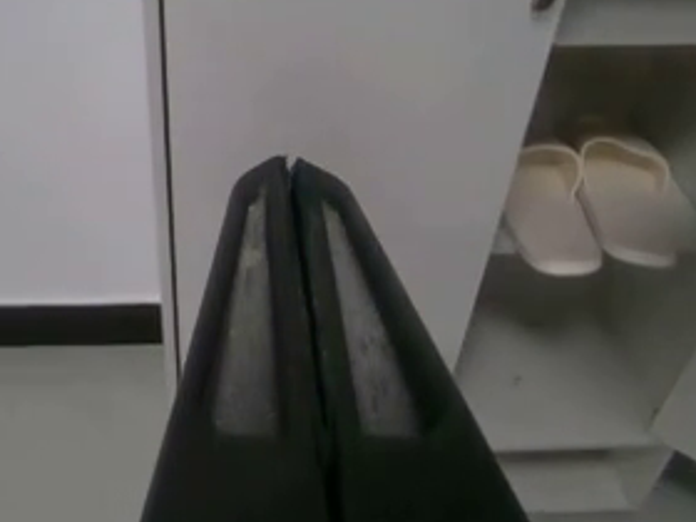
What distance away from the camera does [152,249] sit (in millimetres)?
865

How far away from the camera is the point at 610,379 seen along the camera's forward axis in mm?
847

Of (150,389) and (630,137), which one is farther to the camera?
(150,389)

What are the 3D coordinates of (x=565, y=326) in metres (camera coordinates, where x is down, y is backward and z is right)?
(0.066, -0.889, 0.217)

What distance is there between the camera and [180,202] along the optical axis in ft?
1.609

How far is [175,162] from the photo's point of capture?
0.470m

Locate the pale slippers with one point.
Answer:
(592, 205)

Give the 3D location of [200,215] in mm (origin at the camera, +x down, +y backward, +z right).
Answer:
(-29, -502, -94)

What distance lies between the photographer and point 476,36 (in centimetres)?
45.8

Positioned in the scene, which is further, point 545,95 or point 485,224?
point 545,95

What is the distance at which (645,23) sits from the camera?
573 millimetres

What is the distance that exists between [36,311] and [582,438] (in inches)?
22.77

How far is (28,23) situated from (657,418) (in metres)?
0.654

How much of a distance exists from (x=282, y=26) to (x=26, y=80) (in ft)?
1.233

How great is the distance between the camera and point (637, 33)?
1.862 feet

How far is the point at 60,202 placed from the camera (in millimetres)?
798

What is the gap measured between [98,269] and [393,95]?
1.674 feet
